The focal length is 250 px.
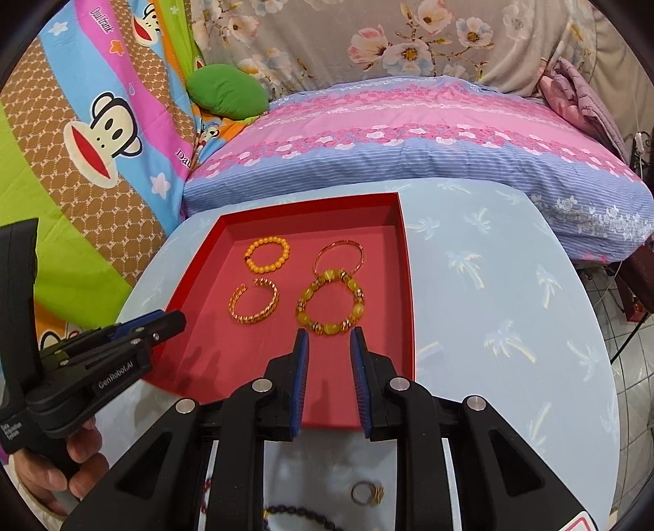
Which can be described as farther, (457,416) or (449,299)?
(449,299)

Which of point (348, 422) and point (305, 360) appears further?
point (348, 422)

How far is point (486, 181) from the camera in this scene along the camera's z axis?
33.4 centimetres

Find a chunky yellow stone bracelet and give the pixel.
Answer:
[330, 306]

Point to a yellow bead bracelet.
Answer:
(268, 254)

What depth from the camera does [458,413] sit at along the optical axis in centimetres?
6.7

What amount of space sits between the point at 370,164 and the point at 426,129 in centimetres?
17.7

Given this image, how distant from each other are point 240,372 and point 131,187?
42.8 cm

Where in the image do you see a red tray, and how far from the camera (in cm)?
(245,360), 22.8 cm

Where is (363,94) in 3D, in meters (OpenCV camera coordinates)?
(0.132, -0.672, 0.761)

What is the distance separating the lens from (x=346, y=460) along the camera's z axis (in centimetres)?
15.3

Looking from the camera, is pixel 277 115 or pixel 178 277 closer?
pixel 178 277

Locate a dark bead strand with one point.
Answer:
(298, 511)

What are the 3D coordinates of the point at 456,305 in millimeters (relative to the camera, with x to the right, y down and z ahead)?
(120, 29, 215)

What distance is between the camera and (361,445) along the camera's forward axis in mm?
158

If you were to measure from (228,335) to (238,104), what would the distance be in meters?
0.868

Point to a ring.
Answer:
(366, 492)

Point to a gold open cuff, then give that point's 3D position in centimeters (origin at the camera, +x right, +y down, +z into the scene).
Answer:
[254,301], at (-8.2, 3.0, 27.5)

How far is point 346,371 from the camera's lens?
20.1 cm

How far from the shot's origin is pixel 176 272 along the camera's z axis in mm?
355

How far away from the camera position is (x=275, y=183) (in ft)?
1.507

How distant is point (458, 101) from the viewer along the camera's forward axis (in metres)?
0.591

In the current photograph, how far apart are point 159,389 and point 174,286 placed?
165 millimetres
